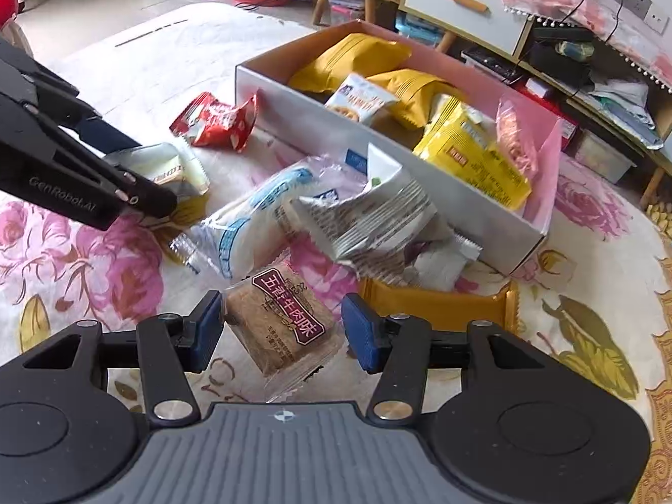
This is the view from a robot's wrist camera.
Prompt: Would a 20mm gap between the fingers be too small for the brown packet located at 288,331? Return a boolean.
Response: True

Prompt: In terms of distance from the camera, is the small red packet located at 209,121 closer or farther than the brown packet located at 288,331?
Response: farther

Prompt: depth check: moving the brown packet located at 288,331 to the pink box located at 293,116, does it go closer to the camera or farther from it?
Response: farther

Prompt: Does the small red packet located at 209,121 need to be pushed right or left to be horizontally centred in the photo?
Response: right

